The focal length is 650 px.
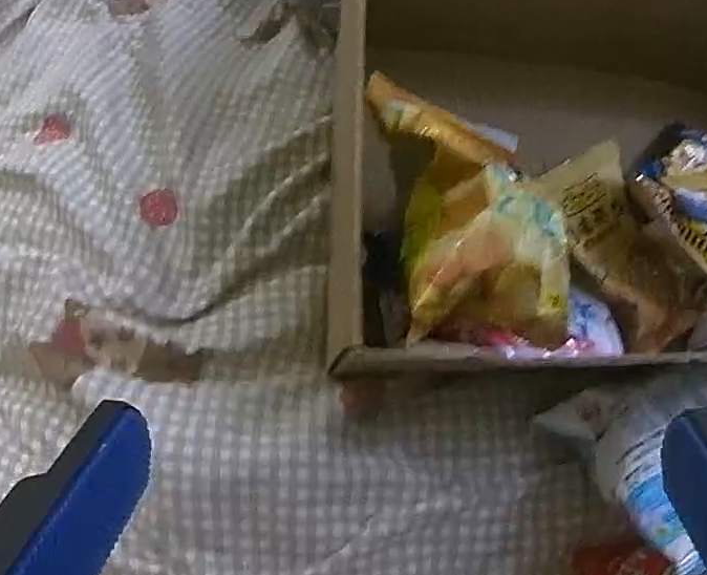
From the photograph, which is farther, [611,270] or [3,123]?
[3,123]

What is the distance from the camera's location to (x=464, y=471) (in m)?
0.257

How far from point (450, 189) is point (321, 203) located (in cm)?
10.2

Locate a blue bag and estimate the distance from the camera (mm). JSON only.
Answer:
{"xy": [700, 178], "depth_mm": 288}

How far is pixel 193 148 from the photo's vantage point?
0.326 m

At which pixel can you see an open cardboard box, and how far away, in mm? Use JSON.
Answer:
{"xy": [611, 0], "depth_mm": 280}

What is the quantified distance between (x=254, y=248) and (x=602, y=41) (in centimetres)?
21.5

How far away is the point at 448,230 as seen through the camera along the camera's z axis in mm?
210

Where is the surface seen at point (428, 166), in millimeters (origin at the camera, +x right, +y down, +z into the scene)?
(26, -43, 226)

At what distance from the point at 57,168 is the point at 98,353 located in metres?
0.114

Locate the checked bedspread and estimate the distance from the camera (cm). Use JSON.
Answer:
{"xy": [212, 399], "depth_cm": 25.4}

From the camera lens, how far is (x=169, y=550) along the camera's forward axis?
231mm

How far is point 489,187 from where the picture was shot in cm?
20.6

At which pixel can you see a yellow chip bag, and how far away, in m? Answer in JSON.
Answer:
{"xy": [485, 252], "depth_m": 0.202}

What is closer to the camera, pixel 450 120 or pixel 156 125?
pixel 450 120

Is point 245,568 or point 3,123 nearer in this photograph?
point 245,568

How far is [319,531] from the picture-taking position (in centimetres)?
23.5

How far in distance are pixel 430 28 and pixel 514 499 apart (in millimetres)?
232

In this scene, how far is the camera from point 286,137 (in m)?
0.313

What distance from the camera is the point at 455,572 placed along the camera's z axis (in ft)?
0.780

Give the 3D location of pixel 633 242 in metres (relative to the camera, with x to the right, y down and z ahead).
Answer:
(0.143, -0.021, 0.309)
